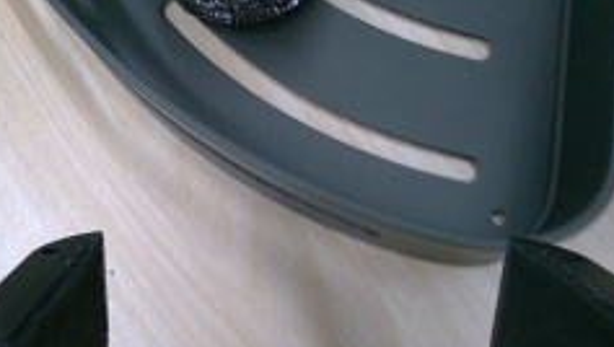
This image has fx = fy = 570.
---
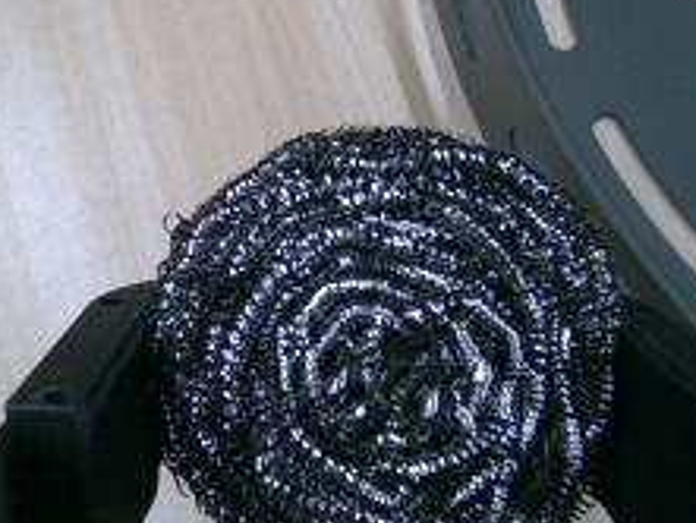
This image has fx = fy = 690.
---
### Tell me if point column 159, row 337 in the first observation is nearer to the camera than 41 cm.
yep

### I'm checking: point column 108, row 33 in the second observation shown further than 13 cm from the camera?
yep

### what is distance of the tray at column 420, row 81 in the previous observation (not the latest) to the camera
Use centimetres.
19 cm

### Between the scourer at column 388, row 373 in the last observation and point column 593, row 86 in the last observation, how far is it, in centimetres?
15 cm

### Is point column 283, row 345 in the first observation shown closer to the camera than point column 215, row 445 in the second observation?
nope

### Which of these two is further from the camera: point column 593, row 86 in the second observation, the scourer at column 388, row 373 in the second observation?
point column 593, row 86 in the second observation

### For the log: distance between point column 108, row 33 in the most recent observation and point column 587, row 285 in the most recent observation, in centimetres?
17 cm

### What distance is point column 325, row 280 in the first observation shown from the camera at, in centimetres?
18 cm

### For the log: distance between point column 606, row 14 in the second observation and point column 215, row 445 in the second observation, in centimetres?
17 cm

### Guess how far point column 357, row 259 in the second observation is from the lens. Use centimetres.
7 cm

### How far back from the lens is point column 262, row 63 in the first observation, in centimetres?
19 cm

